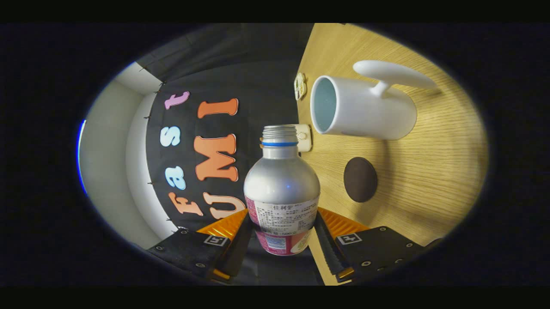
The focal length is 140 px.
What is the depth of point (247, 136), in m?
0.715
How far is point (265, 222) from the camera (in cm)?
10.3
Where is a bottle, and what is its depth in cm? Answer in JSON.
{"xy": [282, 188], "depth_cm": 9.4}
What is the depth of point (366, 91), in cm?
7.7
